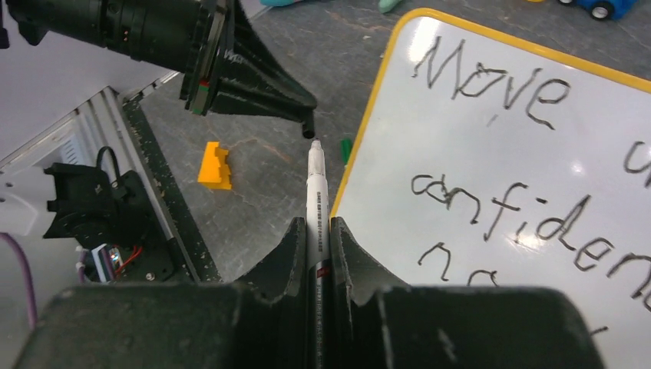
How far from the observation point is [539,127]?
23.2 cm

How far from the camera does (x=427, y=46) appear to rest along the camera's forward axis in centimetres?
26.0

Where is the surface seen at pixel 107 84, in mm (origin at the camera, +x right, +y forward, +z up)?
(-416, 632, 196)

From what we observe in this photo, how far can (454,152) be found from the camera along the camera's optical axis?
0.902ft

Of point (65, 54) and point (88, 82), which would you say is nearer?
point (65, 54)

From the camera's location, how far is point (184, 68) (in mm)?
252

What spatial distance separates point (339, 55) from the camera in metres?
0.530

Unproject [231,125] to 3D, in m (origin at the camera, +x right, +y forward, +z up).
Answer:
(-0.149, 0.533, 0.097)

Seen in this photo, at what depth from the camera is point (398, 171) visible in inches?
12.33

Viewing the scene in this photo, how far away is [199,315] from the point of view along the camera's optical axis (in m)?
0.031

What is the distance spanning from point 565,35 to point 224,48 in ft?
1.547

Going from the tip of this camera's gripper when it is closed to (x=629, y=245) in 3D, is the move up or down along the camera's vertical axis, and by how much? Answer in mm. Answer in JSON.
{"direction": "down", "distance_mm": 23}

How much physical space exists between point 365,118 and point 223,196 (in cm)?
27.0

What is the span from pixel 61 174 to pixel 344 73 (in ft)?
1.293

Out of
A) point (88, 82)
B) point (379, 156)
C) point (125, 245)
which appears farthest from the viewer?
point (88, 82)

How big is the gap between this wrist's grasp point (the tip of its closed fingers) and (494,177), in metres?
0.178

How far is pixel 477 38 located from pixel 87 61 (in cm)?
64.6

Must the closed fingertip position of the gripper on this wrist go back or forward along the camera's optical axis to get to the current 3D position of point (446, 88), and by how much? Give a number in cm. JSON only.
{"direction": "forward", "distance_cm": 11.3}

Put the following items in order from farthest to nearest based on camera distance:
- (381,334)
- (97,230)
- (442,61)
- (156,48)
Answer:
(97,230) → (442,61) → (156,48) → (381,334)

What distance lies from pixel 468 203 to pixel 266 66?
202mm

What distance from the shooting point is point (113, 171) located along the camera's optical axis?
21.83 inches

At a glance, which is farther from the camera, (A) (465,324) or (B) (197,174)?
(B) (197,174)

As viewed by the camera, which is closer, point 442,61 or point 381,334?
point 381,334

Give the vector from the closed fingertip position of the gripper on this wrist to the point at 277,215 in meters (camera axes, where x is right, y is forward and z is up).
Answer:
(-0.063, 0.311, -0.024)

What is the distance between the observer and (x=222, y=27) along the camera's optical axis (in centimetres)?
22.3

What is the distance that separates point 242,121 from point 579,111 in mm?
438

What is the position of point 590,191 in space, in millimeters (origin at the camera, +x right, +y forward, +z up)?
(183, 225, -4)
